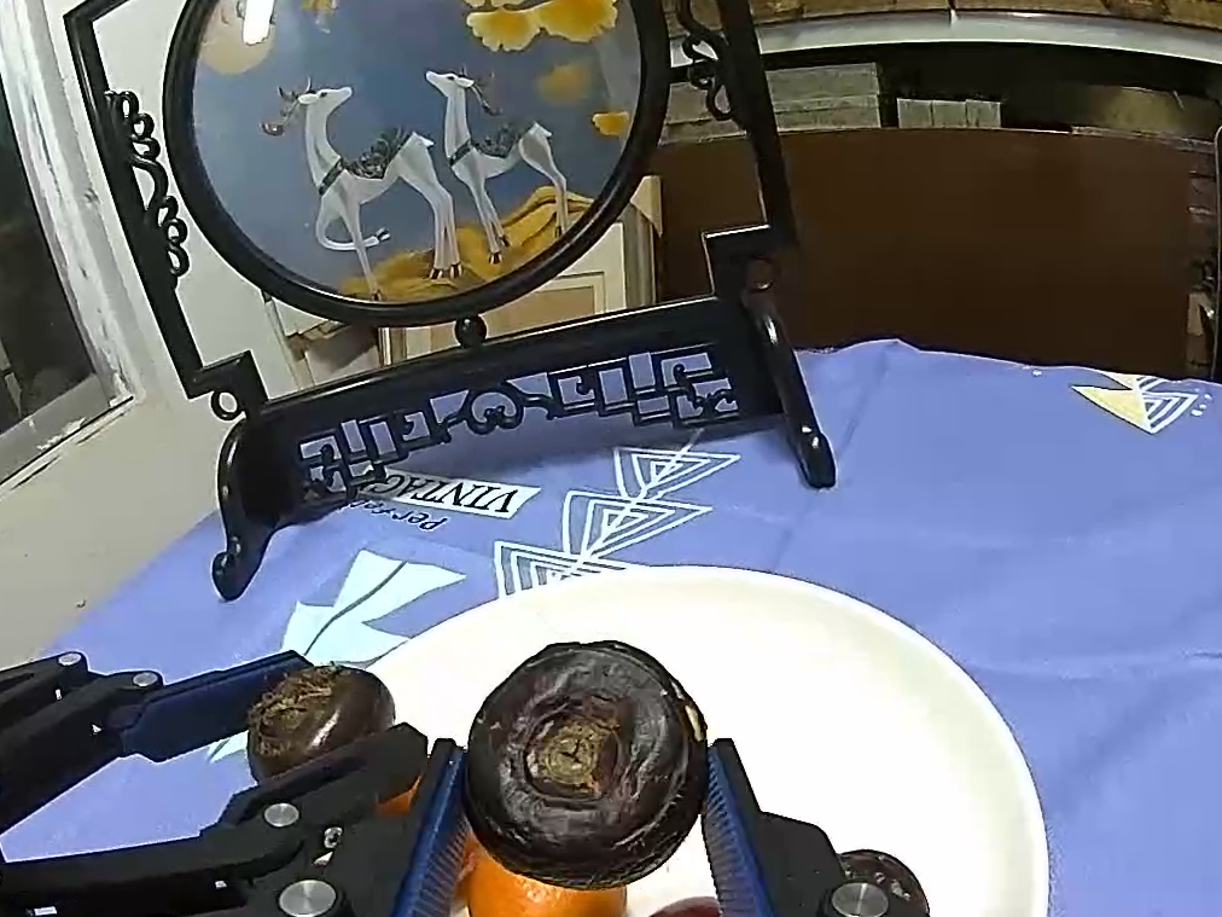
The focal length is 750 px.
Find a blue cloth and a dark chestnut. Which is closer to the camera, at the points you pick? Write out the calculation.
Blue cloth: pixel (1122, 596), depth ≈ 26.4 cm
Dark chestnut: pixel (585, 749), depth ≈ 11.2 cm
Depths: 11.2 < 26.4
Closer: dark chestnut
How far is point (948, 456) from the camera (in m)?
0.39
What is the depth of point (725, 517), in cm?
39.6
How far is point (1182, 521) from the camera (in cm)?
28.6
